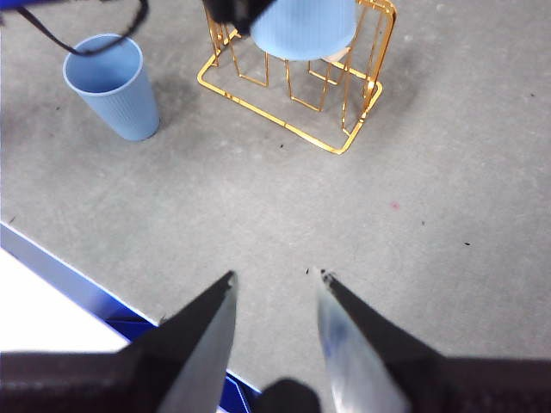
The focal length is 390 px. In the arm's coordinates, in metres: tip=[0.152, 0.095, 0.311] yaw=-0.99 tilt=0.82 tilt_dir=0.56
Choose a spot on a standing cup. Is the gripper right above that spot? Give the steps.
Standing cup: pixel (112, 81)
Where the gripper would land: (273, 362)
Offset right in the image ≈ -0.197 m
Offset up in the image ≈ 0.305 m
Image right, in the arm's axes = (cos(yaw), sin(yaw)) = (cos(-0.99), sin(-0.99)) = (0.549, -0.836)
Image up, in the arm's axes = (-sin(yaw), cos(yaw)) = (0.836, 0.549)
Move = offset right × image right + offset up × image up = -0.197 × (0.549, -0.836) + 0.305 × (0.836, 0.549) = (0.147, 0.332) m
Target = tip + move = (0.152, 0.095) + (0.147, 0.332) = (0.299, 0.427) m
Distance to move = √(0.147² + 0.332²) = 0.363 m
Lined up (within 0.02 m)? 0.363 ≥ 0.02, so no
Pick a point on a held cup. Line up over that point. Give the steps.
Held cup: pixel (302, 26)
Where the gripper would land: (273, 362)
Offset right in the image ≈ 0.016 m
Offset up in the image ≈ 0.230 m
Image right, in the arm's axes = (cos(yaw), sin(yaw)) = (cos(-0.99), sin(-0.99)) = (0.549, -0.836)
Image up, in the arm's axes = (-sin(yaw), cos(yaw)) = (0.836, 0.549)
Move = offset right × image right + offset up × image up = 0.016 × (0.549, -0.836) + 0.230 × (0.836, 0.549) = (0.201, 0.113) m
Target = tip + move = (0.152, 0.095) + (0.201, 0.113) = (0.353, 0.208) m
Distance to move = √(0.201² + 0.113²) = 0.231 m
Already lined up (within 0.02 m)? 0.231 ≥ 0.02, so no
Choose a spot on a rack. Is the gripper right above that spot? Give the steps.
Rack: pixel (342, 151)
Where the gripper would land: (273, 362)
Offset right in the image ≈ 0.082 m
Offset up in the image ≈ 0.245 m
Image right, in the arm's axes = (cos(yaw), sin(yaw)) = (cos(-0.99), sin(-0.99)) = (0.549, -0.836)
Image up, in the arm's axes = (-sin(yaw), cos(yaw)) = (0.836, 0.549)
Move = offset right × image right + offset up × image up = 0.082 × (0.549, -0.836) + 0.245 × (0.836, 0.549) = (0.250, 0.066) m
Target = tip + move = (0.152, 0.095) + (0.250, 0.066) = (0.402, 0.161) m
Distance to move = √(0.250² + 0.066²) = 0.259 m
Lined up (within 0.02 m)? 0.259 ≥ 0.02, so no
